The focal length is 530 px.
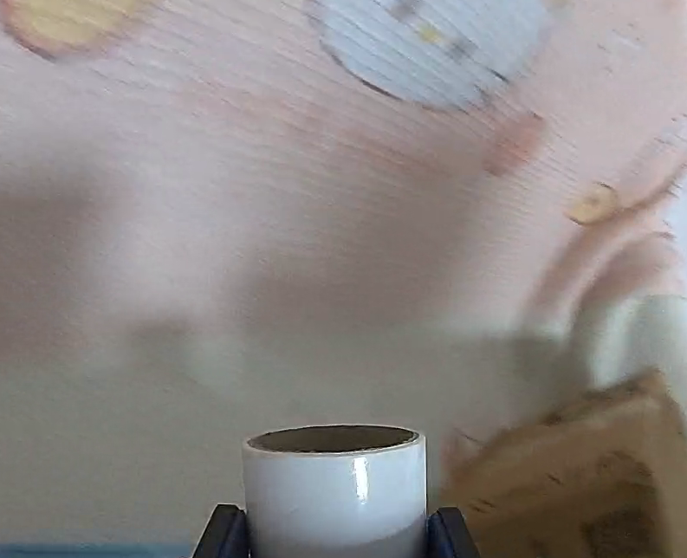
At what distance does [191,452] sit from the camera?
254 millimetres

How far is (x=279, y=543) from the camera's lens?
10.2 centimetres

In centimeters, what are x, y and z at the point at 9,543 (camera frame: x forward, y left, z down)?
(16.3, 13.6, 9.8)

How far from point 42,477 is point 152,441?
6.1 centimetres

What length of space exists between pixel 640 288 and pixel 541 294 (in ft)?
0.376

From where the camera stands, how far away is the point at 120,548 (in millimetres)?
199

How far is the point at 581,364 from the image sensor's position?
0.555 meters

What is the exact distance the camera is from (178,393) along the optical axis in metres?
0.263

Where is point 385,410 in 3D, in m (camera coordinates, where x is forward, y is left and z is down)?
(0.388, -0.032, 0.097)

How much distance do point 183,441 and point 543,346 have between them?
0.455m

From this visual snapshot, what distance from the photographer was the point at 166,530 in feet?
0.725

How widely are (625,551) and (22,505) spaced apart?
0.284 m

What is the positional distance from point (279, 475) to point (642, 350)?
1.758ft

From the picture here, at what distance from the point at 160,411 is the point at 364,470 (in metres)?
0.179

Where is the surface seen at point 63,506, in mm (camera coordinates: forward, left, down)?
(190, 121, 92)

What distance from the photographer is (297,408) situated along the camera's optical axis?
324 mm

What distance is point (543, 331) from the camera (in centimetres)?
58.2

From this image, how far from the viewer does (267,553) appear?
10.4 cm
